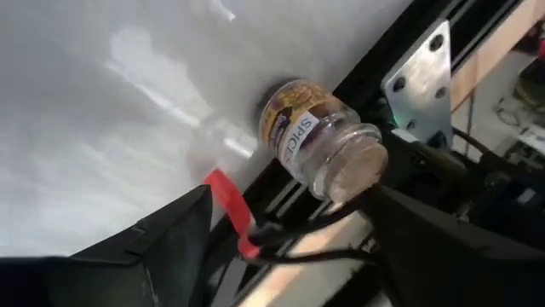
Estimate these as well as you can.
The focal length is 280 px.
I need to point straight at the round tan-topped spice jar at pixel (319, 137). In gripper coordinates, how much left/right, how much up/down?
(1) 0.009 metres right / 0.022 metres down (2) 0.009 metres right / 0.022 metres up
2

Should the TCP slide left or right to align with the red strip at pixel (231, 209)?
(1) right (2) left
2

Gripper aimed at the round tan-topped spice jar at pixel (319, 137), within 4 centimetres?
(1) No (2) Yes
2

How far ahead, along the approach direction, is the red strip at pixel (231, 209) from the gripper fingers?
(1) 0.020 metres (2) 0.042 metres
1

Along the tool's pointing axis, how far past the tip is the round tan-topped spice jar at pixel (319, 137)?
0.009 metres

